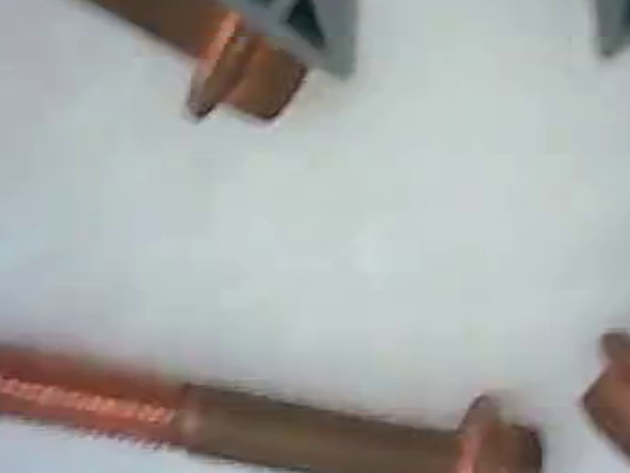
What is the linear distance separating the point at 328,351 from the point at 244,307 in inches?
0.90

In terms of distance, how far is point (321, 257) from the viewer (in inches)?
8.00

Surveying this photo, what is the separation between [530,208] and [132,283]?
0.322ft

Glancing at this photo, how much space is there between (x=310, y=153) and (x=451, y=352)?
59 millimetres

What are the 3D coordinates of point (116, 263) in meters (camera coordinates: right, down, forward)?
(-0.049, 0.007, 0.203)

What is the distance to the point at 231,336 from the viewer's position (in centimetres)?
20.2

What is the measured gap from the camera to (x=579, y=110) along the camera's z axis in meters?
0.200

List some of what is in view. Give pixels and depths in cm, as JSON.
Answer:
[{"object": "loose bolts", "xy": [246, 424], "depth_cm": 18.0}]

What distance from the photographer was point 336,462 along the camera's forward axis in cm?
17.7

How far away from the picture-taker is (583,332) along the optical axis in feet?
0.668

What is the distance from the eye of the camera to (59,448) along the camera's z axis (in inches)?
7.79

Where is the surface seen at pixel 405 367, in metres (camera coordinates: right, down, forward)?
(0.022, 0.031, 0.202)

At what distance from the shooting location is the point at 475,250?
0.203 meters

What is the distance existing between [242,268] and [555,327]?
0.252ft

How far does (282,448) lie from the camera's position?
0.178 m
